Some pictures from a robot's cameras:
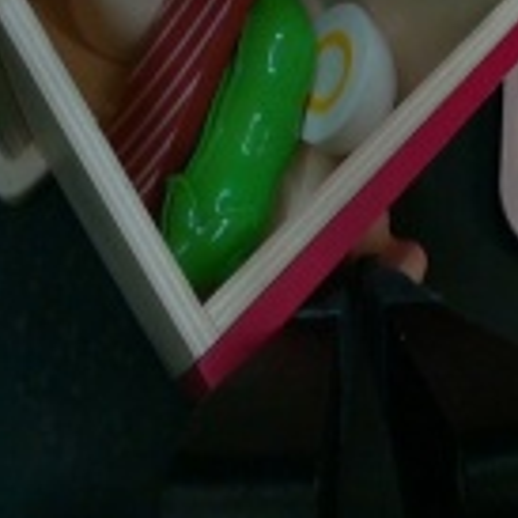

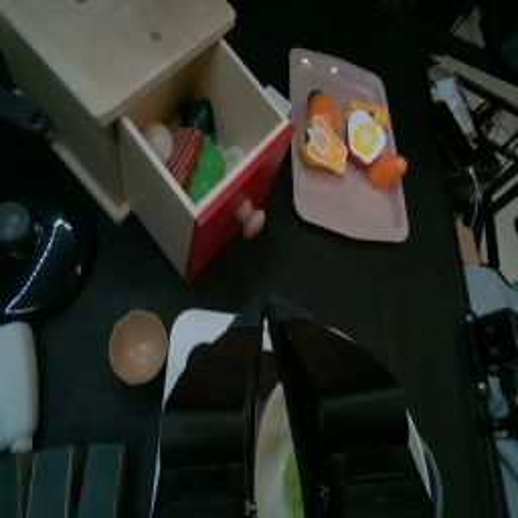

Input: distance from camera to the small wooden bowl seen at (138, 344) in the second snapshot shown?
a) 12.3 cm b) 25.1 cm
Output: b)
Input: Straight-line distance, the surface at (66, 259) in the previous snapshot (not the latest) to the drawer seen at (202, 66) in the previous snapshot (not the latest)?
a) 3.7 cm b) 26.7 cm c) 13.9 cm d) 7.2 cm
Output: d)
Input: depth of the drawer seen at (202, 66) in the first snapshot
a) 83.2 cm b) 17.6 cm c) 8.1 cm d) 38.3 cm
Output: b)
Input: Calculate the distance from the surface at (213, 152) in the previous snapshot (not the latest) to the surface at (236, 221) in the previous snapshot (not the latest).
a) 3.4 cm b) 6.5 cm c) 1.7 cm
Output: c)
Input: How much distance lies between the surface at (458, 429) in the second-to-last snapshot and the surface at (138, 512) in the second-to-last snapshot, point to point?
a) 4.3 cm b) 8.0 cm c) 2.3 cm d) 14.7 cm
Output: d)
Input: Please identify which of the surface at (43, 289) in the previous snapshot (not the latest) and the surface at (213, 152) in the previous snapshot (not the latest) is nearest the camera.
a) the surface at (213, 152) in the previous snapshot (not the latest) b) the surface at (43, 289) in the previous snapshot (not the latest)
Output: a)
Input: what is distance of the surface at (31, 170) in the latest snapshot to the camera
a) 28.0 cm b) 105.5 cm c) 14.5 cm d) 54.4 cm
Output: a)
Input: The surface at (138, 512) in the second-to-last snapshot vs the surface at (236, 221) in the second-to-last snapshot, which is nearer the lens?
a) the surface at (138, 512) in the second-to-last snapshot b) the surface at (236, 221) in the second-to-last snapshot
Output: b)
